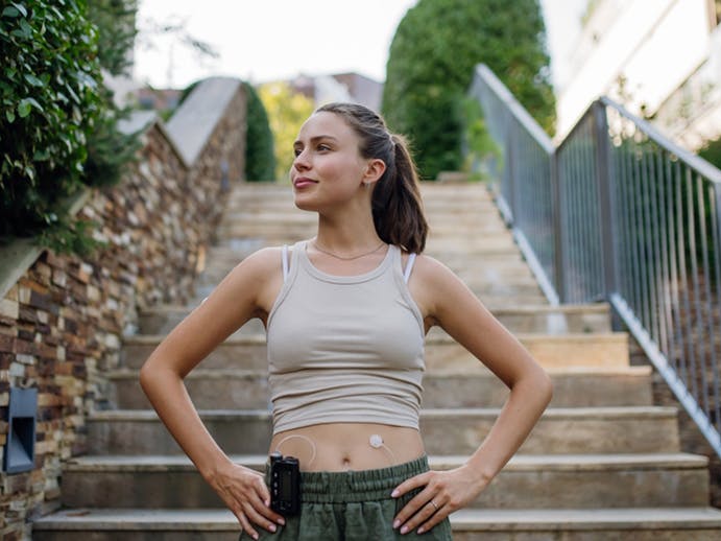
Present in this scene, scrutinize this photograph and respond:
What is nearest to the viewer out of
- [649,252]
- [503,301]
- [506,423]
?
[506,423]

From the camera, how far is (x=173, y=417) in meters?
1.41

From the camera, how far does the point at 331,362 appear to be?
1.37m

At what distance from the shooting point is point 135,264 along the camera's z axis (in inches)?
154

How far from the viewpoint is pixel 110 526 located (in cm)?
249

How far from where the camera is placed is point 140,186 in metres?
3.95

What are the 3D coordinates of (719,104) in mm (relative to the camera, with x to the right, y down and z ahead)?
(4478, -2066, 9552)

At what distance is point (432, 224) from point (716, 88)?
19.1 feet

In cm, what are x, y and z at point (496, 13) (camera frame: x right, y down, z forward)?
(174, -330, 969)

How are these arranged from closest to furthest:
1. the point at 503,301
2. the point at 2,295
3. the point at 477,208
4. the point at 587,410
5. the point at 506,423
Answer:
1. the point at 506,423
2. the point at 2,295
3. the point at 587,410
4. the point at 503,301
5. the point at 477,208

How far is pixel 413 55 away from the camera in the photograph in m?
9.49

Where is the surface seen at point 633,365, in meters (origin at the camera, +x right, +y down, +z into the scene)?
(1.36, 0.47, 3.80)

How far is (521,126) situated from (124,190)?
11.1 ft

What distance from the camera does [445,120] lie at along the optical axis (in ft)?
30.4

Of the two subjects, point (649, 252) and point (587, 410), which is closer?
point (587, 410)

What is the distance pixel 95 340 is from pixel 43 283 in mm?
619

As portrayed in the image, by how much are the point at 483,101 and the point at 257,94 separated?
2.51 metres

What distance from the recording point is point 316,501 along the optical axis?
4.32 ft

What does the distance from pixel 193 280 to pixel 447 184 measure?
279 cm

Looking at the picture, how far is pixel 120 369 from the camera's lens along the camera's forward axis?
11.6 ft

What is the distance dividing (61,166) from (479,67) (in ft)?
19.4

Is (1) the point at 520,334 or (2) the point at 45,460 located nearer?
(2) the point at 45,460

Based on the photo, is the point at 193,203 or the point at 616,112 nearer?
the point at 616,112
